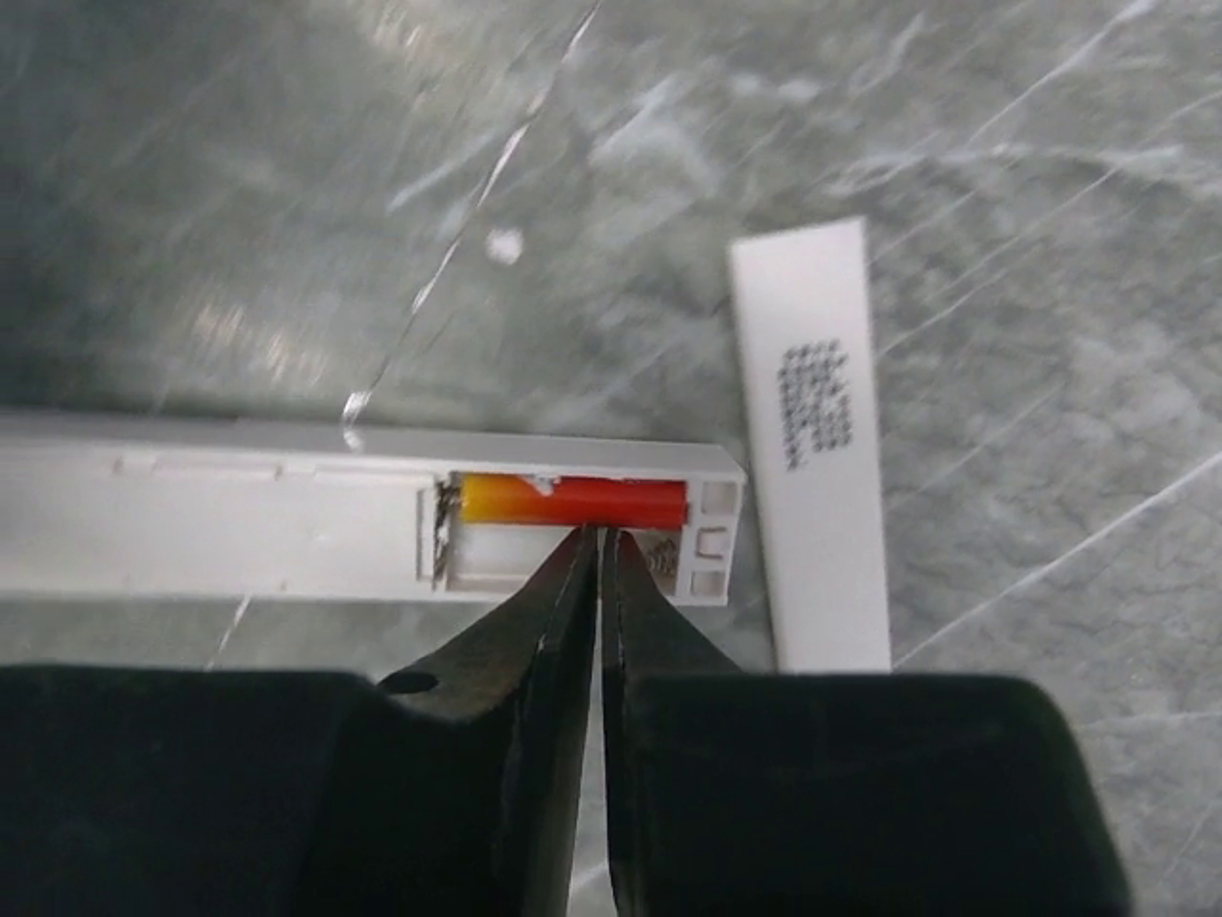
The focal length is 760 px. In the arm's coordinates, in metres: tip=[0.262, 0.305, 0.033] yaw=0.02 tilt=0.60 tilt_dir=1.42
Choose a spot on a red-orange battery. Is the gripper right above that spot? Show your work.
Red-orange battery: pixel (493, 497)
Going straight down, the gripper lands at: (592, 512)
Error right in the picture ≈ -0.020 m
Error up in the picture ≈ 0.013 m
Picture right, in the arm's axes = (cos(yaw), sin(yaw)) = (cos(0.02), sin(0.02)) = (1.000, 0.020)
Picture up, in the arm's axes = (-sin(yaw), cos(yaw)) = (-0.020, 1.000)
Move = error right × picture right + error up × picture up = -0.020 × (1.000, 0.020) + 0.013 × (-0.020, 1.000) = (-0.020, 0.013) m
Target = tip + move = (0.262, 0.305) + (-0.020, 0.013) = (0.242, 0.318) m
Distance to move = √((-0.020)² + 0.013²) = 0.024 m
Lined up (within 0.02 m)? 0.024 ≥ 0.02, so no
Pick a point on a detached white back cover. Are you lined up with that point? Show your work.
Detached white back cover: pixel (799, 281)
Going straight down, the gripper lands at: (592, 512)
Error right in the picture ≈ 0.042 m
Error up in the picture ≈ 0.050 m
Picture right, in the arm's axes = (cos(yaw), sin(yaw)) = (cos(0.02), sin(0.02)) = (1.000, 0.020)
Picture up, in the arm's axes = (-sin(yaw), cos(yaw)) = (-0.020, 1.000)
Move = error right × picture right + error up × picture up = 0.042 × (1.000, 0.020) + 0.050 × (-0.020, 1.000) = (0.041, 0.051) m
Target = tip + move = (0.262, 0.305) + (0.041, 0.051) = (0.303, 0.356) m
Distance to move = √(0.041² + 0.051²) = 0.065 m
Lined up (within 0.02 m)? 0.065 ≥ 0.02, so no
